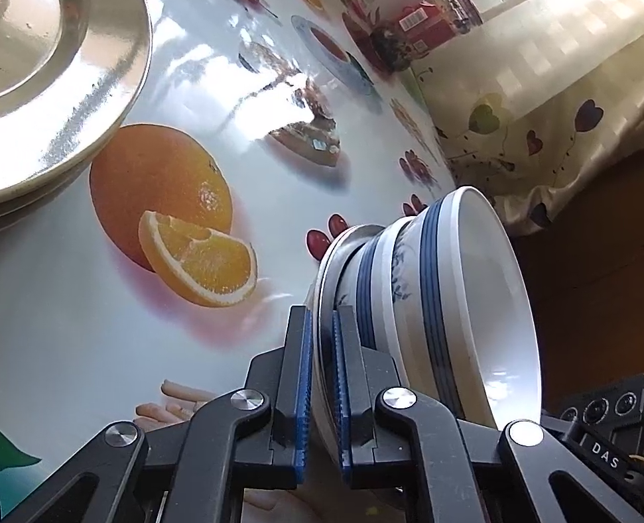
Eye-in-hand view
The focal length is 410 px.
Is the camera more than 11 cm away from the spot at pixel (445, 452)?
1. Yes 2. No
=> 2
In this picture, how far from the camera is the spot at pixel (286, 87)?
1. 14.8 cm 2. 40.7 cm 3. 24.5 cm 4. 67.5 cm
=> 3
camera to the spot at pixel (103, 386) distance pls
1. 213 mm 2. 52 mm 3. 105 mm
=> 3
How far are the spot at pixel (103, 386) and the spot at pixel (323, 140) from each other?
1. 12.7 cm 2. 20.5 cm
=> 2
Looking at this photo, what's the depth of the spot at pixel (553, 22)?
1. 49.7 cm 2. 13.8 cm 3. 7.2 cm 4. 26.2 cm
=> 1
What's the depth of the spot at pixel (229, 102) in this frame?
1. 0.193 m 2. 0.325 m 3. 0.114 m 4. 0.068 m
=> 1
